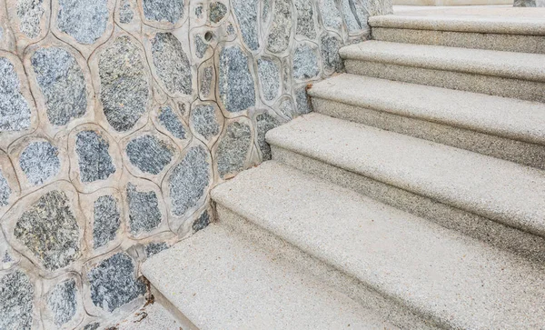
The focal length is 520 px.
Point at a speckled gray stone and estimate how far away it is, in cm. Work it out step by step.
Pixel: (123, 84)
Edge pixels: (122, 35), (124, 130)
Size in pixels = sqrt((124 - 122)**2 + (130 - 35)**2) = 95 px
Physical size ~ 32.0 cm
Distance = focal length * physical size / size in pixels = 520 * 32.0 / 95 = 175.2 cm
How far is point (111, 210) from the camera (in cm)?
179.8
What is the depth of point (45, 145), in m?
1.622
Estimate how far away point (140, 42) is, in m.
1.762
